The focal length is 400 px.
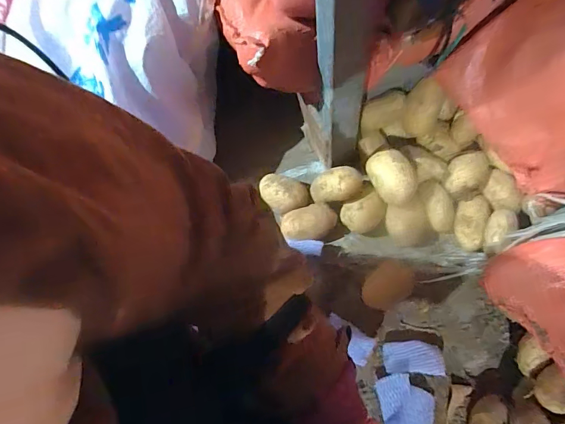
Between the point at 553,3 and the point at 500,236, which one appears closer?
the point at 553,3

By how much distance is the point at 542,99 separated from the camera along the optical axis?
1.610 feet

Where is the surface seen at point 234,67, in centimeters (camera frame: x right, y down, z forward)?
(-8.8, -27.2, 76.1)

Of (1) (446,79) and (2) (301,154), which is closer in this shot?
(1) (446,79)

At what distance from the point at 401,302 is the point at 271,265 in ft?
1.40

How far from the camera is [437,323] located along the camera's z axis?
0.67m

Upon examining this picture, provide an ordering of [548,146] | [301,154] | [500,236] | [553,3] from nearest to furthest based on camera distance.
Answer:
1. [553,3]
2. [548,146]
3. [500,236]
4. [301,154]

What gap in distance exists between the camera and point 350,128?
61.9cm

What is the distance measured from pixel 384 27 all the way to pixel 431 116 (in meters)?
0.27

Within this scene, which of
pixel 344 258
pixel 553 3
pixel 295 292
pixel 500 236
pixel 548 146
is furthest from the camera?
pixel 344 258

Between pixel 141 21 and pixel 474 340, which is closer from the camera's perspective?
pixel 141 21

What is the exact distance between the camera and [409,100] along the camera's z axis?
2.226 feet

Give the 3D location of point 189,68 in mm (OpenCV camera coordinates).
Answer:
(-152, -234, 666)

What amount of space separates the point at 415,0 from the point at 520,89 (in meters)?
0.19

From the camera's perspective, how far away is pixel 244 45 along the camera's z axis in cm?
50.2

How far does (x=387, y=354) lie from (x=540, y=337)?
0.23 meters

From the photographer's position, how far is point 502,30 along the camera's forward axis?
505 mm

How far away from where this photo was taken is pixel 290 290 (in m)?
0.34

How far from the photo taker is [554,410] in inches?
20.79

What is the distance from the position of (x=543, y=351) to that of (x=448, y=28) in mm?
483

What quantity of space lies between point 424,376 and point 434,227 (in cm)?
25.4

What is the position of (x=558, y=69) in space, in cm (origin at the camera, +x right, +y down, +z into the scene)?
(33.4, -17.2, 46.4)

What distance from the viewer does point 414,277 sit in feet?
2.27
